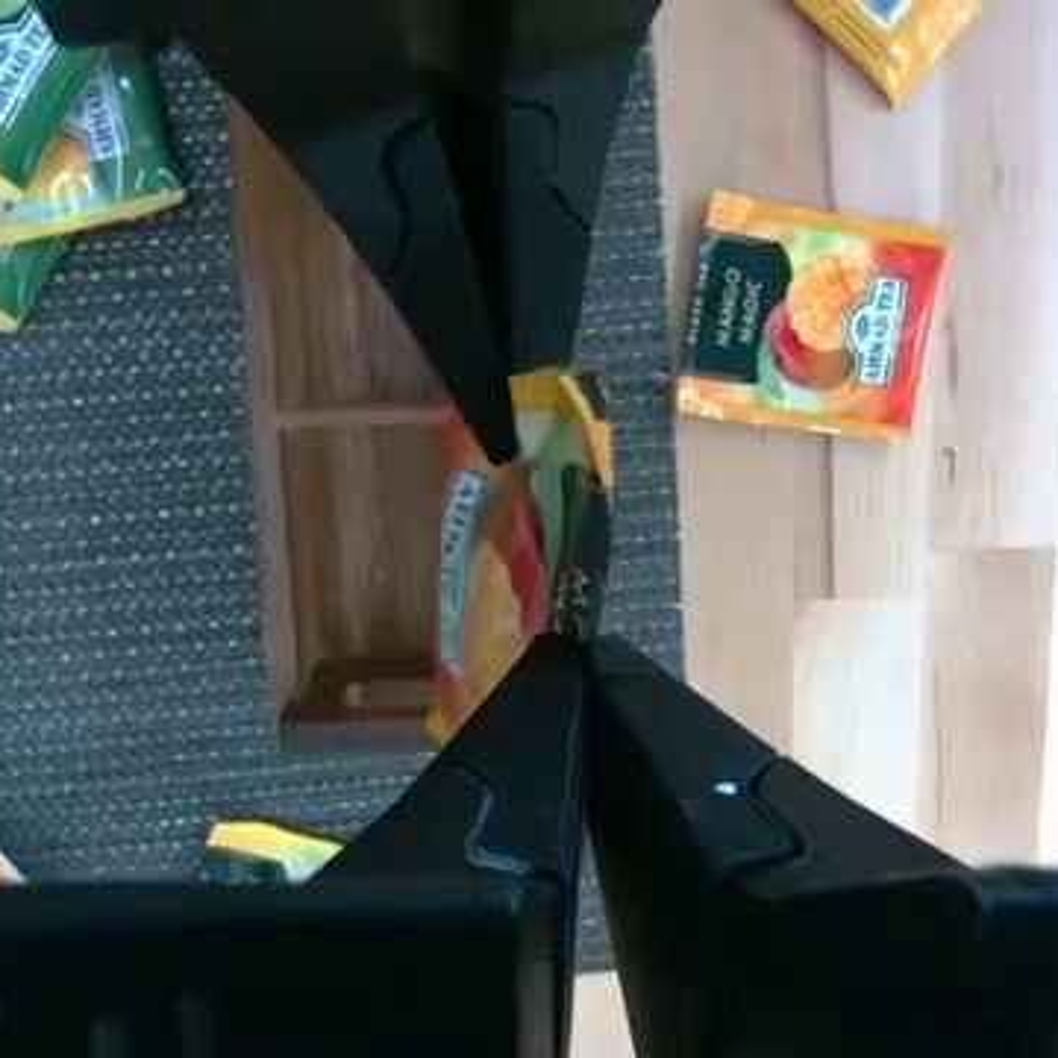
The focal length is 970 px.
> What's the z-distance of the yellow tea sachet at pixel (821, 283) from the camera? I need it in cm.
Approximately 28.8 cm.
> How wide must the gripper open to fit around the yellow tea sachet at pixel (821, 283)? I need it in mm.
That'd be about 72 mm.
